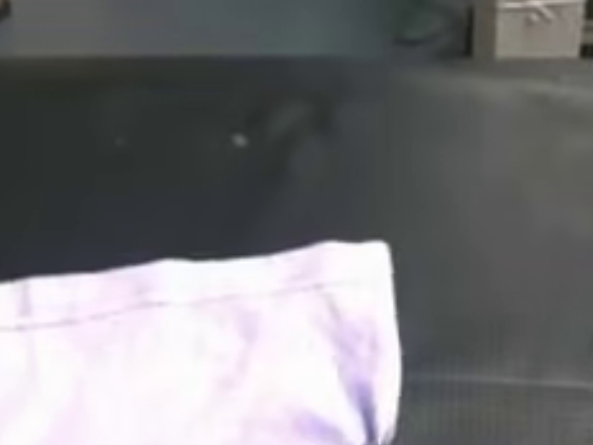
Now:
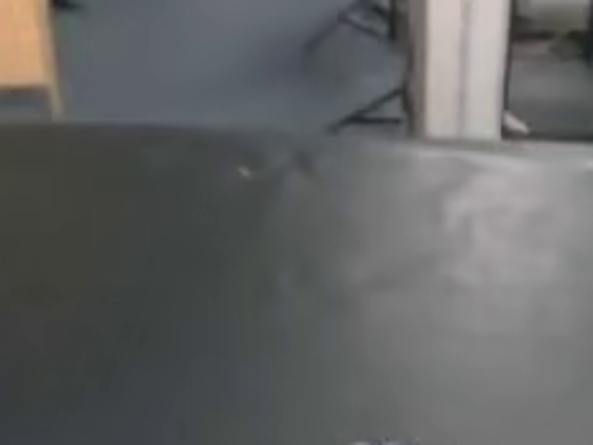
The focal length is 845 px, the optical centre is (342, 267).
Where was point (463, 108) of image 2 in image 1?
out of view
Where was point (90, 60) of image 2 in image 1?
out of view
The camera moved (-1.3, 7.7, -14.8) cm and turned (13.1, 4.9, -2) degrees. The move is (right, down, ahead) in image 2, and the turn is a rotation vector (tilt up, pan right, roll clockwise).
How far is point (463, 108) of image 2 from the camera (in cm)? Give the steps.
Match in image 1: out of view, so can't triangulate
Depth by eye ≈ 121.9 cm
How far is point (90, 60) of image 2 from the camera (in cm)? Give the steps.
Match in image 1: out of view, so can't triangulate
Depth by eye ≈ 314.3 cm
